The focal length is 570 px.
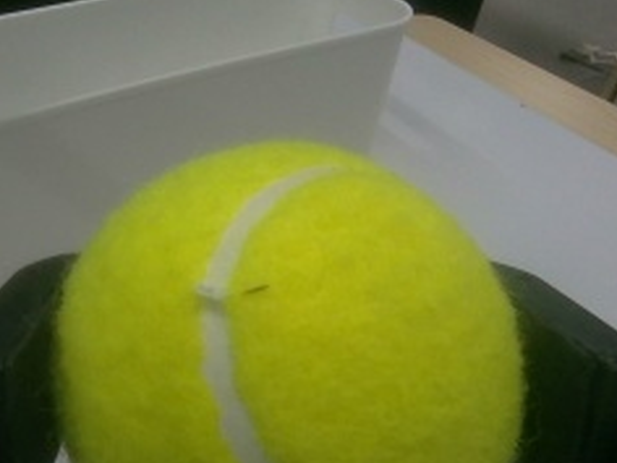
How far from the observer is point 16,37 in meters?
0.260

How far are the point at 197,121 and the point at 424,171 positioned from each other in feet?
0.537

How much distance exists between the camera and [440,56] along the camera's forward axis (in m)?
0.483

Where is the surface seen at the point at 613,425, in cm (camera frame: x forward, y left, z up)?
(7.4, -3.6, -2.3)

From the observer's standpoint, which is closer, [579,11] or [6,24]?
[6,24]

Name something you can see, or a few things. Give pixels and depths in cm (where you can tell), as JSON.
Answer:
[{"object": "bin", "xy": [56, 134], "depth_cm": 20.6}, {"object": "ball", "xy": [291, 357]}]

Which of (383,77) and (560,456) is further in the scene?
(383,77)

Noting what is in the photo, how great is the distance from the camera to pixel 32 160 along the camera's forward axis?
8.11 inches

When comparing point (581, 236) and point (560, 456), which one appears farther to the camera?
point (581, 236)

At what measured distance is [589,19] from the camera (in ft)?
7.772

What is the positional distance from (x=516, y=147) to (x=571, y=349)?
0.333 metres

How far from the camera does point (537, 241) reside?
32.2cm

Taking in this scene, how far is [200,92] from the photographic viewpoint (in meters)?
0.235

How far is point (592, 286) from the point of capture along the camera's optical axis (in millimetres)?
301

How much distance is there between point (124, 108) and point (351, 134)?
0.133 metres

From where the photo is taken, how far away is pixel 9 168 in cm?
20.2

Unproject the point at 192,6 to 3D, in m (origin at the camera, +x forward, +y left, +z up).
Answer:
(0.308, 0.064, 0.123)

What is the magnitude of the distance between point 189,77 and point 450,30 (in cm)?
41.5
